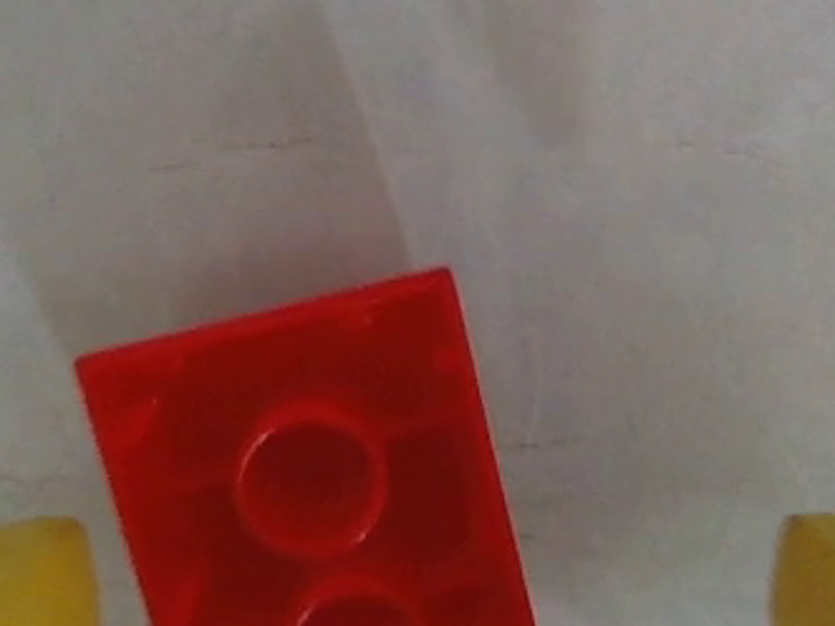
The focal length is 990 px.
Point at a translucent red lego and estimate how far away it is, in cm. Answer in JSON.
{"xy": [301, 458], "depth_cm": 8.4}
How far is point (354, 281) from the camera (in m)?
0.104
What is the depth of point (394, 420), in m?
0.084
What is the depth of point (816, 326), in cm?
10.8
